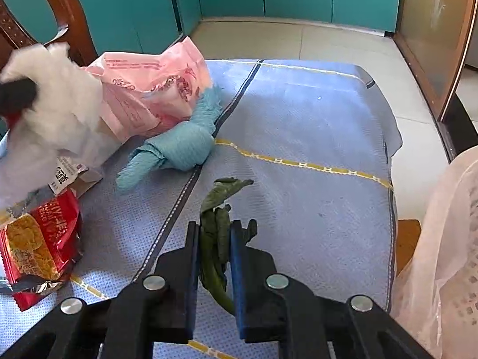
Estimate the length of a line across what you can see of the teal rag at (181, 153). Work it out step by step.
Actual size ≈ 3.8 cm
Edges: (164, 132), (194, 168)
Apparent size = √((194 − 164)² + (168 − 132)²) = 47 px
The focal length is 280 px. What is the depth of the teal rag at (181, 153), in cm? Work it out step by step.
Distance = focal length × actual size ÷ apparent size = 280 × 3.8 ÷ 47 = 22.6 cm
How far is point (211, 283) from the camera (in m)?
0.112
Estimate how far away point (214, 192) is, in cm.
13.1
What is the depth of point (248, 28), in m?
1.525
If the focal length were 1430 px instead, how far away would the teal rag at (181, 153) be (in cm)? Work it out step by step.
Distance = focal length × actual size ÷ apparent size = 1430 × 3.8 ÷ 47 = 115.6 cm
